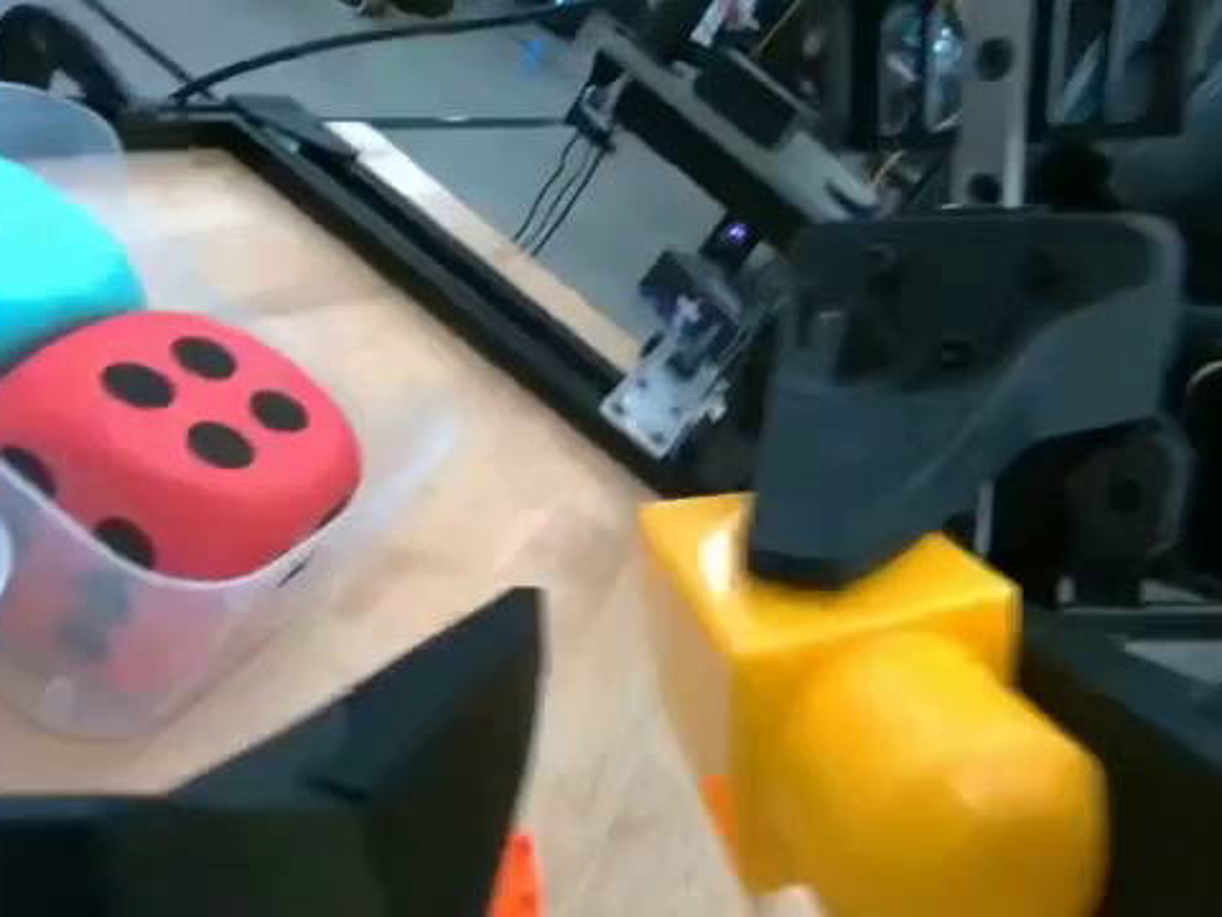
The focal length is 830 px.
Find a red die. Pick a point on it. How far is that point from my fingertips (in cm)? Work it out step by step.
Where the fingertips would meet: at (739, 613), depth ≈ 11.0 cm
Red die: at (161, 421), depth ≈ 20.8 cm
Forward = object depth - fingertip depth = 20.8 - 11.0 = 9.8 cm
Right of the fingertips ≈ -13.7 cm
Down from the fingertips ≈ -3.1 cm
Distance = sqrt(forward^2 + right^2 + down^2) = sqrt(9.8^2 + (-13.7)^2 + (-3.1)^2) = 17.1 cm
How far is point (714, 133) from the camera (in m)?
0.85
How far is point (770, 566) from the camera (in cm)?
8.4
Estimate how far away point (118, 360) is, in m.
0.21
